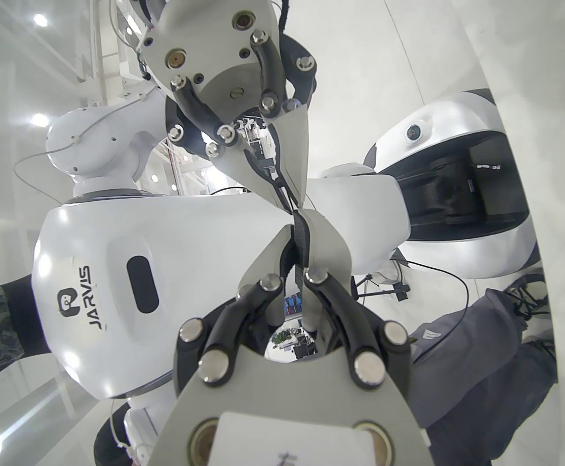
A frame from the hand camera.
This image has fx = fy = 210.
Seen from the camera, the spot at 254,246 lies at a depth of 32 cm.
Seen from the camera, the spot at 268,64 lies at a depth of 10 cm.
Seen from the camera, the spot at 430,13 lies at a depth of 88 cm.
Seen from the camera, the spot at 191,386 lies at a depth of 6 cm.
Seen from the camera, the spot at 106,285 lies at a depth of 23 cm.
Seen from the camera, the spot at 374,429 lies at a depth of 5 cm.
